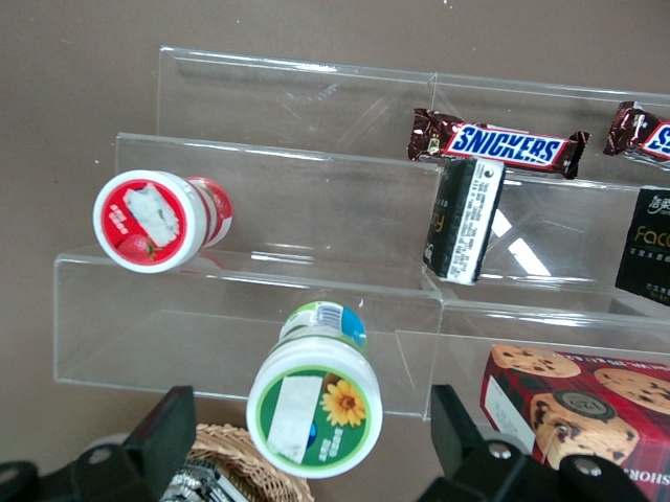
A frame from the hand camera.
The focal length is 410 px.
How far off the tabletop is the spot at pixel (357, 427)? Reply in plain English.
It's 23.3 cm up.
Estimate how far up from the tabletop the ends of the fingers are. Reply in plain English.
I'd estimate 23.5 cm.
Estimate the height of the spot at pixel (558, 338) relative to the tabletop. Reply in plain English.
Its height is 14.9 cm.
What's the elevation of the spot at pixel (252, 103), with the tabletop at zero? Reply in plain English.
It's 0.0 cm up.
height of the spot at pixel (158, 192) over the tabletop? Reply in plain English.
Its height is 17.3 cm.
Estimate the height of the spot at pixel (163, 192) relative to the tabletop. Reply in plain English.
Its height is 17.3 cm.
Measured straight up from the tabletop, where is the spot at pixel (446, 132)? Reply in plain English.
Its height is 4.3 cm.
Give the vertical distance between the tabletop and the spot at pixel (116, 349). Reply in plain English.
It's 14.9 cm up.
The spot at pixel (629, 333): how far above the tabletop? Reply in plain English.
It's 14.9 cm up.
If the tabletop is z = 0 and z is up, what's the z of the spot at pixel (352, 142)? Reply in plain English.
It's 0.0 cm up.
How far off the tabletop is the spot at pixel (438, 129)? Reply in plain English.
It's 4.0 cm up.
